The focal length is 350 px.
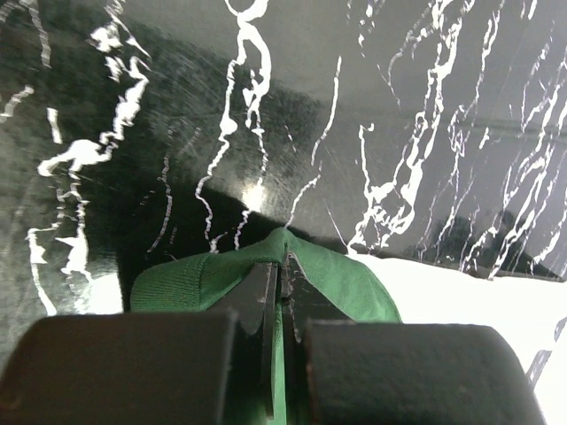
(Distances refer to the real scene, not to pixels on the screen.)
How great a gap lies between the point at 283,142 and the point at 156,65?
6.5 cm

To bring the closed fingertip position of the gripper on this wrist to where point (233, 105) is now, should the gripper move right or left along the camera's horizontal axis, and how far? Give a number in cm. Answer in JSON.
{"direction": "left", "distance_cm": 2.0}

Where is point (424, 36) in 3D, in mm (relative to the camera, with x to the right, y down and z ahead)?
(80, -102, 196)

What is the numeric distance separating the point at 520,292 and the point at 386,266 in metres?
0.272

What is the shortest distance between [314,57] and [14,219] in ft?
0.454

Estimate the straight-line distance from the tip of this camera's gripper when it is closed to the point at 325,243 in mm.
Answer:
62

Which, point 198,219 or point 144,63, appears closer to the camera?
point 144,63

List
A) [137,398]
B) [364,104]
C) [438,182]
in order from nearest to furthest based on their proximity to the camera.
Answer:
[137,398] < [364,104] < [438,182]

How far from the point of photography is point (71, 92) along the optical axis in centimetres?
11.5

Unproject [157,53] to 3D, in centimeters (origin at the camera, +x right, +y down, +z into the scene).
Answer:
(-4.7, -5.9, 12.5)

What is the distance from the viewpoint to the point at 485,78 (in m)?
0.241

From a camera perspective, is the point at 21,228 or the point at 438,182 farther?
the point at 438,182

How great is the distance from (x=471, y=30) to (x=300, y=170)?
150mm

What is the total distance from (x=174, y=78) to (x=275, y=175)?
64 millimetres

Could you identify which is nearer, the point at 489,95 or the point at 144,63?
the point at 144,63

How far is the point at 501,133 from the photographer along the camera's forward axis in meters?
0.276

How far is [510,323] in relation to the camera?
1.382ft

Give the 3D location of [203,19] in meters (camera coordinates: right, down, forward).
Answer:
(-0.031, -0.074, 0.130)

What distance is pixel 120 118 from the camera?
0.126m

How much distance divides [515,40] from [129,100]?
266mm

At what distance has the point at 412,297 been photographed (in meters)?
0.275

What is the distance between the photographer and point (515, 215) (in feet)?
1.119

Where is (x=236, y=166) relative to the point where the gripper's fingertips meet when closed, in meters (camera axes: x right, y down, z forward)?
(-0.020, -0.042, 0.008)

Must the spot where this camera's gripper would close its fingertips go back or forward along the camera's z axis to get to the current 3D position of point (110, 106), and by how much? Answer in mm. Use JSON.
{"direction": "back", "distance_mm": 27}

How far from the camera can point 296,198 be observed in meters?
0.183

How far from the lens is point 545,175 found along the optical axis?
35.1cm

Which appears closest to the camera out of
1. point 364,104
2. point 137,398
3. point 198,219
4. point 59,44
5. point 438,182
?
point 137,398
